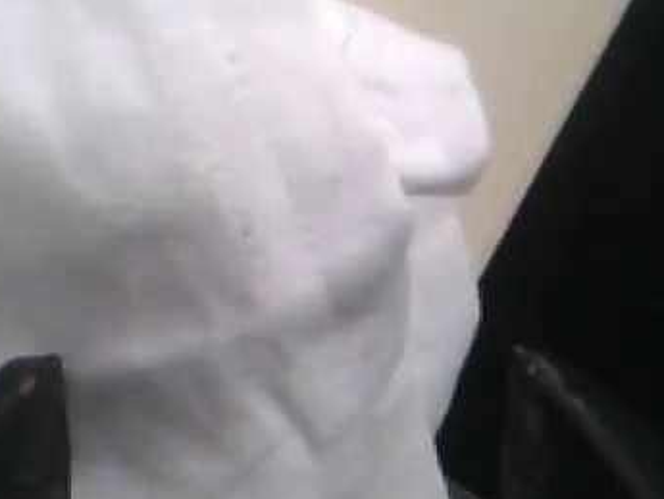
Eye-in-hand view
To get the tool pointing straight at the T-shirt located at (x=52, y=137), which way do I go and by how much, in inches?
left by 1.3 inches and up by 1.2 inches

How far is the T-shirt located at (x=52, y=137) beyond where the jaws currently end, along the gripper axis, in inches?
around 0.8 inches

